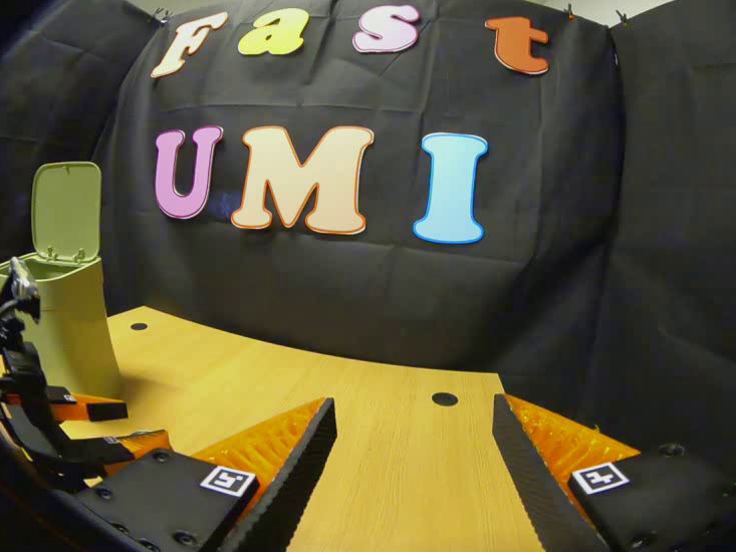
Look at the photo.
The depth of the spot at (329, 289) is 0.80 metres.
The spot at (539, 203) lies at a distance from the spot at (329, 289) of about 0.55 metres.
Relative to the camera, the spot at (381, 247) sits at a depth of 0.76 metres.
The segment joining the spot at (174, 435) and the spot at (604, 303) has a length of 0.98 metres.
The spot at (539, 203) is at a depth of 0.67 metres.
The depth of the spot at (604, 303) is 0.68 metres.
